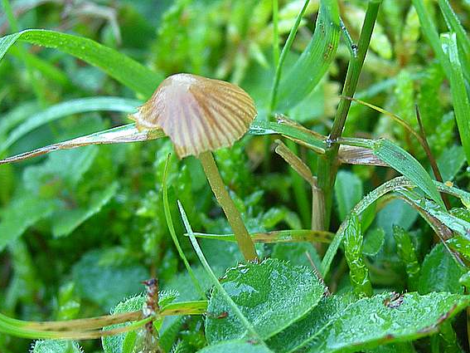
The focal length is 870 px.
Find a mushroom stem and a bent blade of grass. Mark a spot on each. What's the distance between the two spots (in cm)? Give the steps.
Mushroom stem: pixel (228, 206), depth ≈ 12.9 cm
Bent blade of grass: pixel (276, 236), depth ≈ 13.7 cm
Difference across the image ≈ 0.9 cm
Depth difference = 13.7 - 12.9 = 0.8 cm
Distance = √(difference across the image² + depth difference²) = √(0.9² + 0.8²) = 1.2 cm
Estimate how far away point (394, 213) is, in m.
0.153
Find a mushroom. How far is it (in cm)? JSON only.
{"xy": [204, 130], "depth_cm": 11.6}
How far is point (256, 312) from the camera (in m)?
0.122
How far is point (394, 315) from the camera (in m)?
0.115
